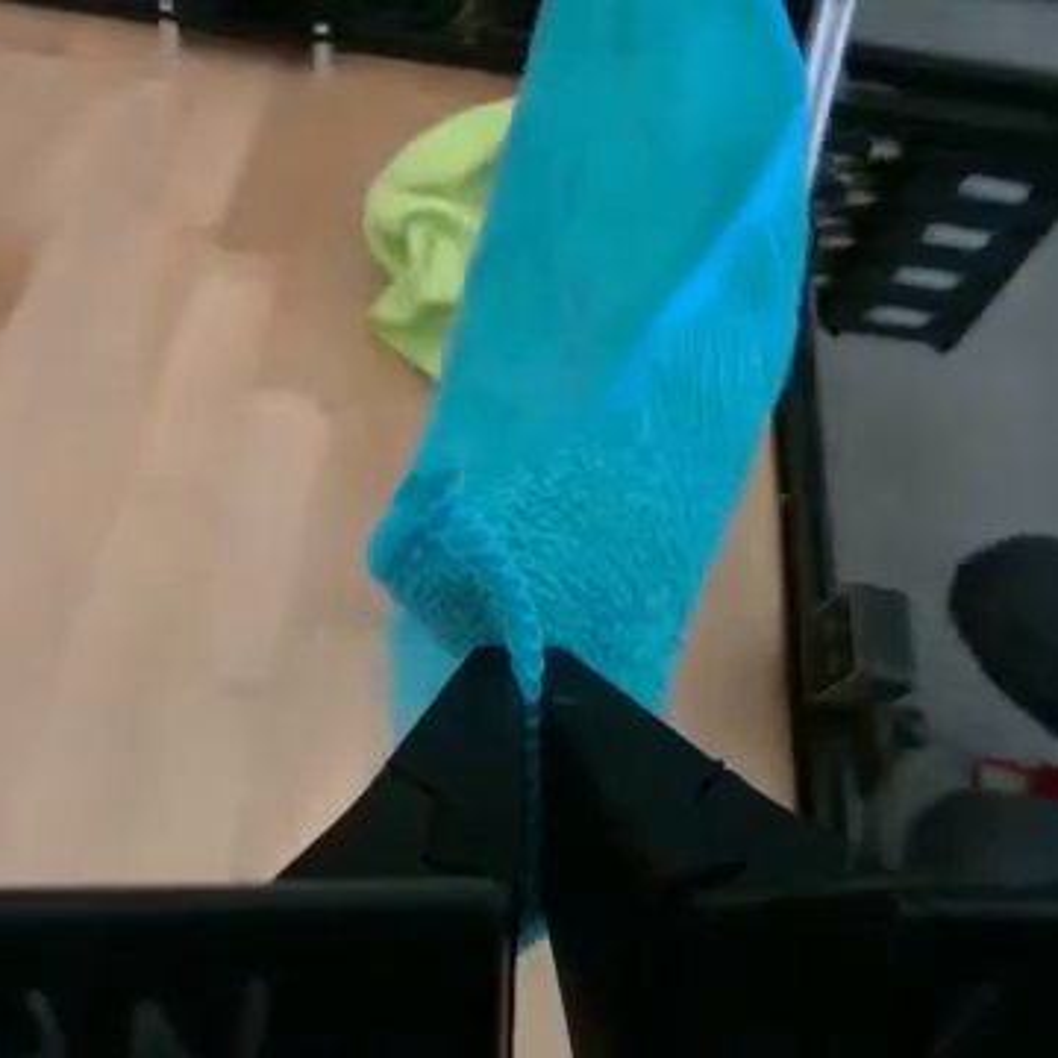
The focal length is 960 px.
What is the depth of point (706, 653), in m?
0.45
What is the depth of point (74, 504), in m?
0.47
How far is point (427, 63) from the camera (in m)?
0.66
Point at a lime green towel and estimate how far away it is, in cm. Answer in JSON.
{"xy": [427, 201], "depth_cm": 51.2}
